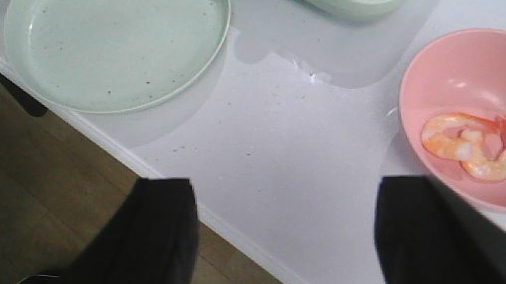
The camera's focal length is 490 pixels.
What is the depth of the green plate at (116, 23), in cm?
40.2
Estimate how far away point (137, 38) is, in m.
0.417
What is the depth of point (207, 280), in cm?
104.5
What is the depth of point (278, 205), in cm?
35.7
